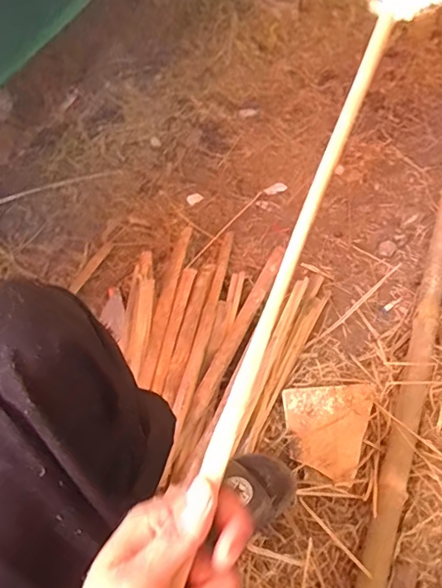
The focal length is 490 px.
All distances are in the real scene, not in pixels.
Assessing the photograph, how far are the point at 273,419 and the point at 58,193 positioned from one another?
0.636m

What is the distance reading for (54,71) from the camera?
3.857ft

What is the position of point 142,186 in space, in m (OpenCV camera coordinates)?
(-0.160, -0.222, 1.036)

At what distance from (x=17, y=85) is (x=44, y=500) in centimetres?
106.4

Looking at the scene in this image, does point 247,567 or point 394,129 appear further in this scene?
point 394,129

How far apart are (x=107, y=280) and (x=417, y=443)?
24.16 inches

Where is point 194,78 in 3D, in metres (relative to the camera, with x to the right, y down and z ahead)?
(-0.060, -0.508, 1.193)

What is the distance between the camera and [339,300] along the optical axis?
87.4cm

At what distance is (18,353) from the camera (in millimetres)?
293

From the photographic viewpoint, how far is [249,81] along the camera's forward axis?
46.05 inches

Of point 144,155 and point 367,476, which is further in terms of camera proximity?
point 144,155

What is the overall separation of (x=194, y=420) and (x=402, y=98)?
0.857 m

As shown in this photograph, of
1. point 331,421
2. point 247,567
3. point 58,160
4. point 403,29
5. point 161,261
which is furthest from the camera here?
point 403,29

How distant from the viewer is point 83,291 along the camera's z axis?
0.926m

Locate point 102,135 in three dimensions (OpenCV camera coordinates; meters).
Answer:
(-0.256, -0.344, 1.097)

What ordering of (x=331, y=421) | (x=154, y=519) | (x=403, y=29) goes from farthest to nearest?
(x=403, y=29) → (x=331, y=421) → (x=154, y=519)

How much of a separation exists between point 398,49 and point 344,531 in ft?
3.552

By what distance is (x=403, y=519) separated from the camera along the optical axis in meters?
0.678

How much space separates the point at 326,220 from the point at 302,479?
50.4cm

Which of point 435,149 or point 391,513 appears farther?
point 435,149

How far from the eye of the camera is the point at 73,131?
1.051m

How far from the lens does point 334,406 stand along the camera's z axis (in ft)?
2.476

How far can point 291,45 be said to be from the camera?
4.021 feet
